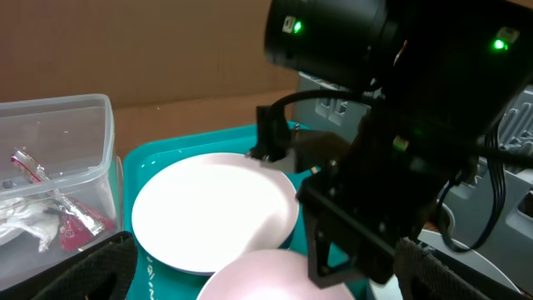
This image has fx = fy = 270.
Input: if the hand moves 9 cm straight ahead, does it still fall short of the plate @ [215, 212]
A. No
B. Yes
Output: B
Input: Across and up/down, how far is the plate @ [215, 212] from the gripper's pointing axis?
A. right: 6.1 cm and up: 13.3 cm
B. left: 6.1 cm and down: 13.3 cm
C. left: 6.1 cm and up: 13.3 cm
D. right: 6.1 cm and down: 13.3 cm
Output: B
